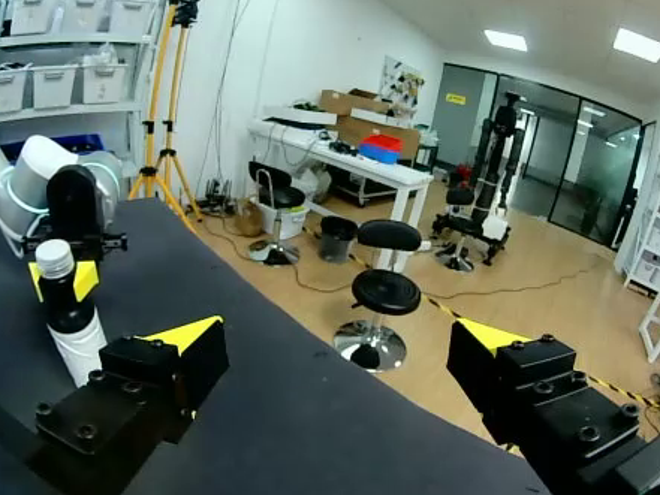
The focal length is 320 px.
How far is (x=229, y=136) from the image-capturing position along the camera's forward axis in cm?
258.3

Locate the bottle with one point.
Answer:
(81, 341)

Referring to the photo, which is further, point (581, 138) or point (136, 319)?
point (581, 138)

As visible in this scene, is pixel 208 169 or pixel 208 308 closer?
pixel 208 308

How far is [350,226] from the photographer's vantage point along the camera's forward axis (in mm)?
2225

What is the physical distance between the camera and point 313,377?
39.9cm

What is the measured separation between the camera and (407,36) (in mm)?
3741

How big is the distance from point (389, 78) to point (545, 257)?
3110 millimetres

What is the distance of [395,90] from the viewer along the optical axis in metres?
4.080

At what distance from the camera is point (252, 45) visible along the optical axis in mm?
2280

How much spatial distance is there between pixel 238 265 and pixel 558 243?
4.020m

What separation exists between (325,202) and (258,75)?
4.905 ft

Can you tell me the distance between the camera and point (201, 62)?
6.696 ft

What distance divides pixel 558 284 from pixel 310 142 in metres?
2.574

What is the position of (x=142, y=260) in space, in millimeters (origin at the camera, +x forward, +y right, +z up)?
(563, -380, -36)

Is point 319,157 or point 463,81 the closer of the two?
point 319,157

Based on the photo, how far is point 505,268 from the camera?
102.26 inches

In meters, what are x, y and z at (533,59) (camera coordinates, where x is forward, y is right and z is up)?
(3.461, 3.147, 2.820)
